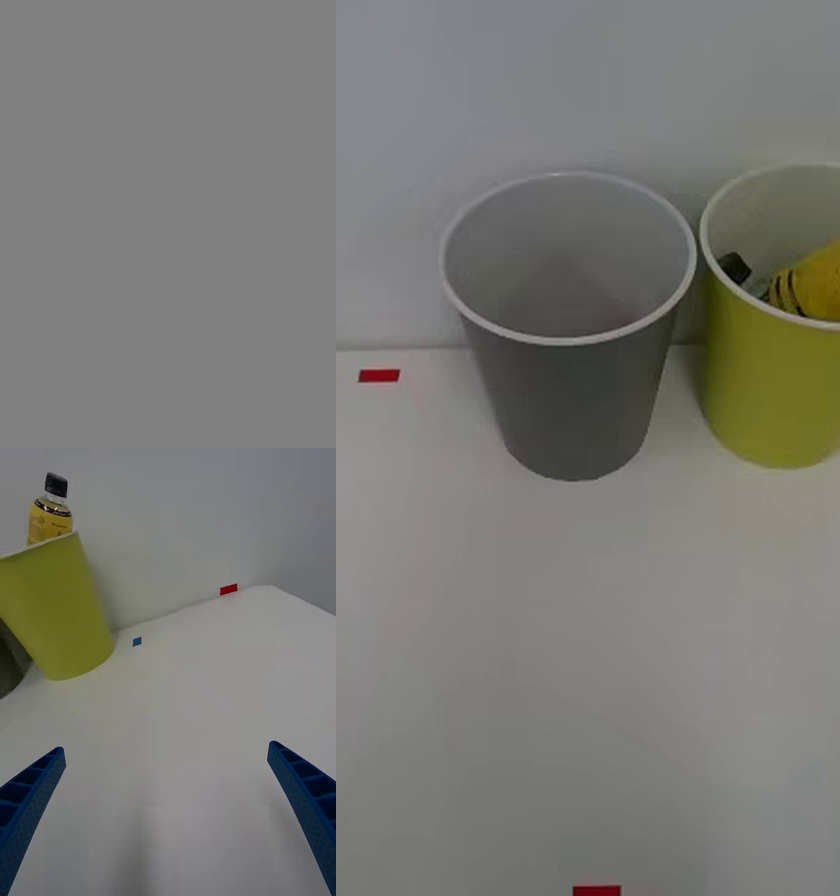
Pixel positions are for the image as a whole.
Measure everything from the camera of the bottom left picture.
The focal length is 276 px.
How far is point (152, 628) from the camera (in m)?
0.625
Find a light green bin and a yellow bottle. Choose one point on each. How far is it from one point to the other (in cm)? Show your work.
Light green bin: pixel (59, 619), depth: about 47.0 cm
Yellow bottle: pixel (49, 513), depth: about 41.3 cm
Gap across the image: about 15.2 cm
Depth gap = 47.0 - 41.3 = 5.7 cm
Distance = sqrt(gap across the image^2 + depth gap^2) = sqrt(15.2^2 + 5.7^2) = 16.2 cm
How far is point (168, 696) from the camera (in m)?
0.386
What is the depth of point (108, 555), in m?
0.586
